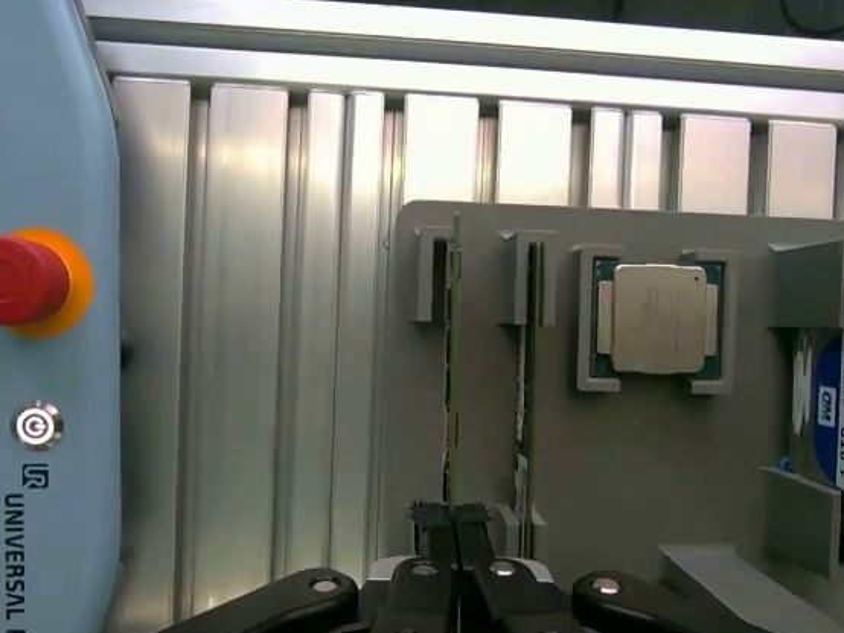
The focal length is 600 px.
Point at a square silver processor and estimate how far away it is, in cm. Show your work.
Pixel: (658, 308)
Opposite edges: (599, 319), (716, 319)
Span in pixels = 716 − 599 = 117 px
Physical span ≈ 4.8 cm
Distance from the camera = focal length × physical span / span in pixels = 600 × 4.8 / 117 = 24.6 cm
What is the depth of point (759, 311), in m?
0.26
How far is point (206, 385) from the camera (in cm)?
24.7
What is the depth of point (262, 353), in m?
0.25
